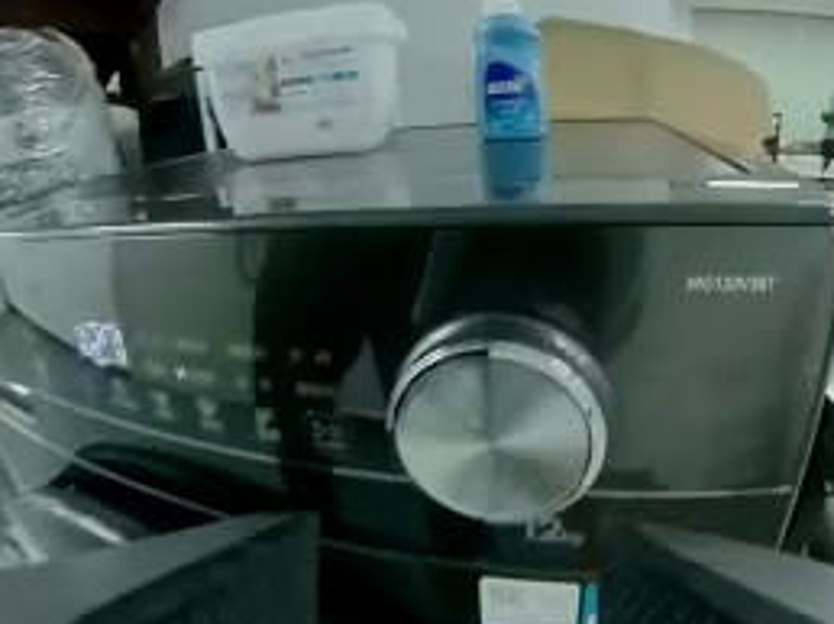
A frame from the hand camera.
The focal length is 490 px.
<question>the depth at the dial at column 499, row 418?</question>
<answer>5.1 inches</answer>
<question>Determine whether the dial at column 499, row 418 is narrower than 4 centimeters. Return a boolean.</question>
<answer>false</answer>
